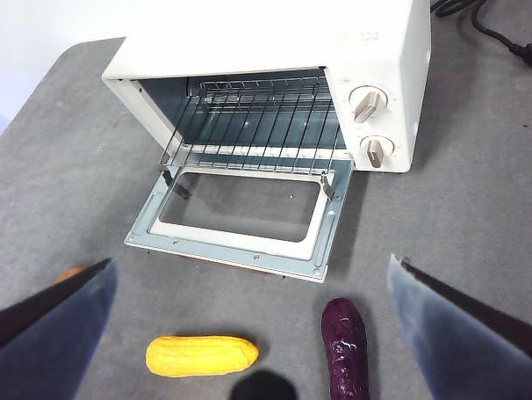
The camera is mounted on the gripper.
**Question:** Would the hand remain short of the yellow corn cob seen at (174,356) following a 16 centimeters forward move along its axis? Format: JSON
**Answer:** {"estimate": true}

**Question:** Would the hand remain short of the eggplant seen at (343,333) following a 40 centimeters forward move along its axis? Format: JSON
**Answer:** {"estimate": false}

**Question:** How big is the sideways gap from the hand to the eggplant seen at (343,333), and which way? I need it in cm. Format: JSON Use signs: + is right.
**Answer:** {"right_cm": 8.5}

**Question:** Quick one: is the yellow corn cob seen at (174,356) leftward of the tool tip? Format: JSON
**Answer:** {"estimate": true}

